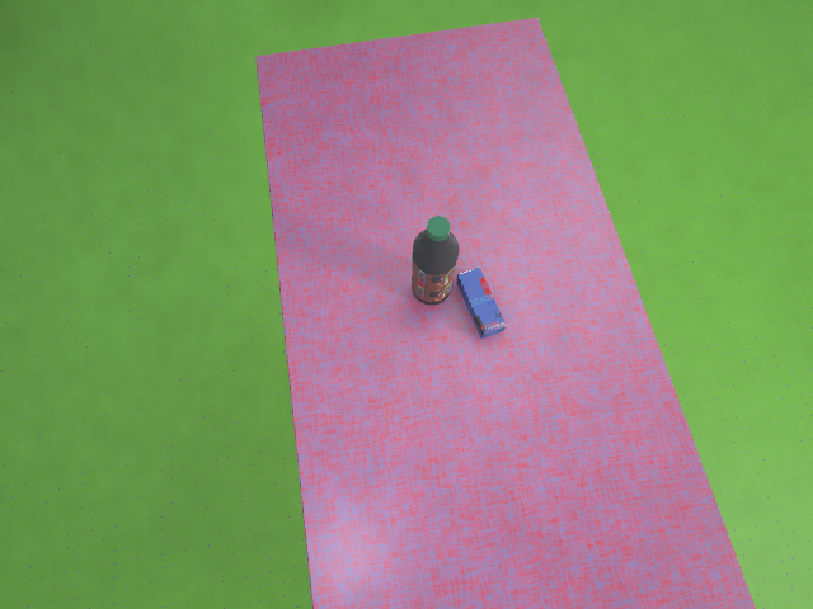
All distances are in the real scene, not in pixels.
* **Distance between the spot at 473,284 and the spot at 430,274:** 0.122 m
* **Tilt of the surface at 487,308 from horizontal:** 0 deg
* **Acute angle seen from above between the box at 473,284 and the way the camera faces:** 20 deg
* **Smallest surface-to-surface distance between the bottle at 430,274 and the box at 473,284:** 0.010 m
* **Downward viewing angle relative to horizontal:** 70 deg
